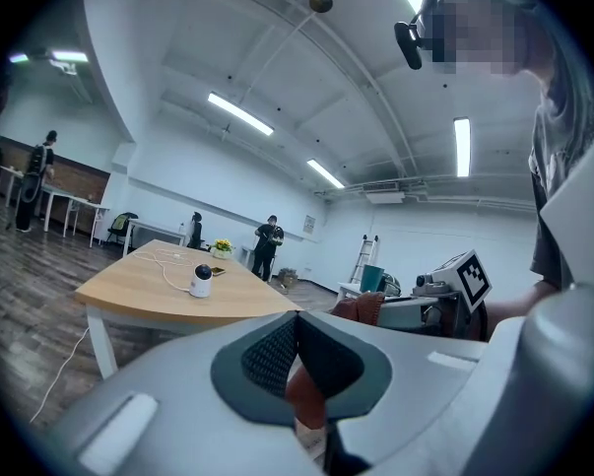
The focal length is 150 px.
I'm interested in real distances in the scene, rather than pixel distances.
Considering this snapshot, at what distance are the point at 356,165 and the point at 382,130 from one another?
1380mm

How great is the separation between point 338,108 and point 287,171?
2.287 m

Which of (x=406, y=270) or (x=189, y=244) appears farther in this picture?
(x=406, y=270)

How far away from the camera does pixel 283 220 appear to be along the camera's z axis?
4.338m

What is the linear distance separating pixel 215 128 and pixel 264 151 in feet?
4.157

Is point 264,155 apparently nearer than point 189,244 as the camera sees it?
No

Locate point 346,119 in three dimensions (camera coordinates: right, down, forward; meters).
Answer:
(0.898, -2.164, 2.227)

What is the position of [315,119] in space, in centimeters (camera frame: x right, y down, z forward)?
(35.9, -227.3, 240.8)

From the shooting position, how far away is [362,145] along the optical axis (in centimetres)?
271.6

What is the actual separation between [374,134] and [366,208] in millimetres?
2280

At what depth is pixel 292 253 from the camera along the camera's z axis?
4.690 meters

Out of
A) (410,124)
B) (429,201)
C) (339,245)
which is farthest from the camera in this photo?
(339,245)

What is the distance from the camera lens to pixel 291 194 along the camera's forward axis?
4392mm

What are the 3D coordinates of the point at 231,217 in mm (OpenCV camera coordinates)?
(-1609, -515, 3494)

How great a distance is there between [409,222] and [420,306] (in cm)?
410.5

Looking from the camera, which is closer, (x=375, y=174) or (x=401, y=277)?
(x=401, y=277)

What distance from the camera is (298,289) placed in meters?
3.879

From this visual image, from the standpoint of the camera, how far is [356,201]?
4577mm

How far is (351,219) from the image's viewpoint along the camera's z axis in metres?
4.534

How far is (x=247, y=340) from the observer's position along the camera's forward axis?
7.2cm

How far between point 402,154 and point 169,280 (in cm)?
389.7

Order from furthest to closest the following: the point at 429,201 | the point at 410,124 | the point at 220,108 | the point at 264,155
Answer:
1. the point at 264,155
2. the point at 429,201
3. the point at 220,108
4. the point at 410,124

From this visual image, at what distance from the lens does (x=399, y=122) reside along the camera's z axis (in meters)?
1.924
